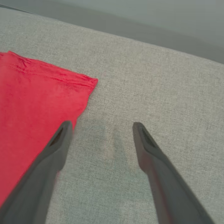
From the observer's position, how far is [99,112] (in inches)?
8.22

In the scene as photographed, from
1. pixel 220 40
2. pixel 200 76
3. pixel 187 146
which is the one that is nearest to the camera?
pixel 187 146

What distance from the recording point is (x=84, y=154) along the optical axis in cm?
19.8

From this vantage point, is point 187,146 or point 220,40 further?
point 220,40

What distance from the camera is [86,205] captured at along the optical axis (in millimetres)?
190

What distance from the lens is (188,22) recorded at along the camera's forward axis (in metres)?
0.35

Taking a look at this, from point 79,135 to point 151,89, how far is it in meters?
0.12

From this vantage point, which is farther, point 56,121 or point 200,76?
point 200,76

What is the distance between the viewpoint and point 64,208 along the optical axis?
0.19 m

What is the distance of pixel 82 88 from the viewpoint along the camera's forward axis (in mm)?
211

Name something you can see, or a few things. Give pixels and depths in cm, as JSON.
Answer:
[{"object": "plain pale wall", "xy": [176, 19], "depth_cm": 34.9}]

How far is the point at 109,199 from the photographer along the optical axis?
0.19m

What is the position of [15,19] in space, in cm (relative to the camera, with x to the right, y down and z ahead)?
(-15.3, -14.8, 22.4)

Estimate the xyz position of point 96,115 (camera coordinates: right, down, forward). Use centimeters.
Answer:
(-2.1, 0.4, 20.8)

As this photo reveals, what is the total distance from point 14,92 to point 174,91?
22.5 centimetres

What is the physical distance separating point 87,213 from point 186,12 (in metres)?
0.41

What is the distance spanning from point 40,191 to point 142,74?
0.664ft

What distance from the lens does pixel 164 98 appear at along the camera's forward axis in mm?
224
